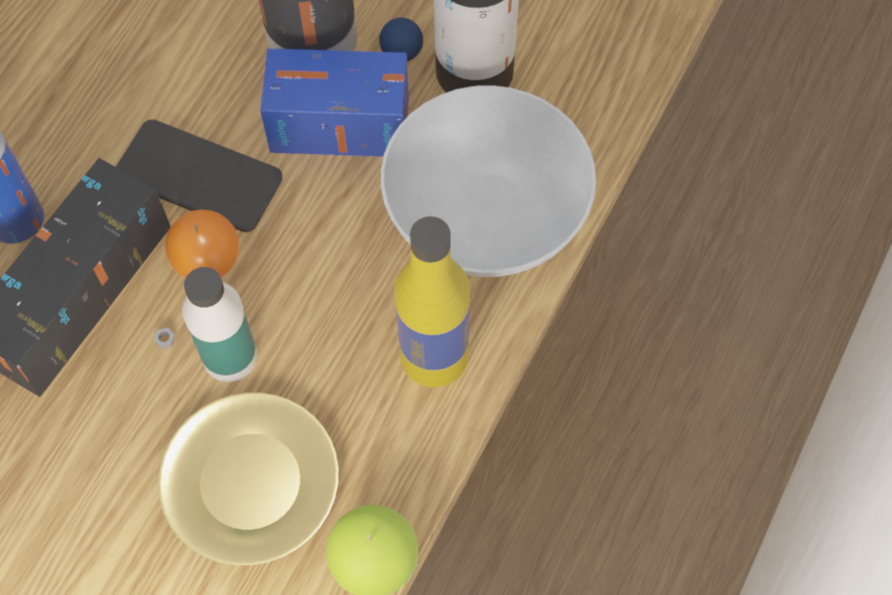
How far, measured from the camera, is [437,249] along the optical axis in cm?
102.6

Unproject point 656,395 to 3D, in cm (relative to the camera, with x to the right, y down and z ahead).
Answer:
(29.0, 13.5, 193.5)

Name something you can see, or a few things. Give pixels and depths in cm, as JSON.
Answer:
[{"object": "ball", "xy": [401, 37], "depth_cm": 133.6}]

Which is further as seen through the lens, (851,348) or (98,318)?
(851,348)

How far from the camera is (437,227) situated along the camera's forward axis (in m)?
1.034

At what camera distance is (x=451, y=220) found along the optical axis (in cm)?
129.3

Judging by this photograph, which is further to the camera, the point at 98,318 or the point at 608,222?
the point at 608,222

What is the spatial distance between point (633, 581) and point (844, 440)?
19.19 inches

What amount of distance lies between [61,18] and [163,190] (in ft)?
0.766

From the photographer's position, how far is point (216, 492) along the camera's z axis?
1.185 meters

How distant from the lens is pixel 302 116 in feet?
4.160

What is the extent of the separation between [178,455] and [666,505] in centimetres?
86.8

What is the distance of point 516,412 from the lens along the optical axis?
1.926 metres

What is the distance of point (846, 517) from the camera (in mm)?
1130

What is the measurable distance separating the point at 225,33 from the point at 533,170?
1.119 ft

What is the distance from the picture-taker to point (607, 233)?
2.042 meters

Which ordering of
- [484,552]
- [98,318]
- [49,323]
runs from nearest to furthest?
[49,323] → [98,318] → [484,552]

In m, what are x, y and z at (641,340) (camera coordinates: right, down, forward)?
(0.274, 0.061, 1.970)
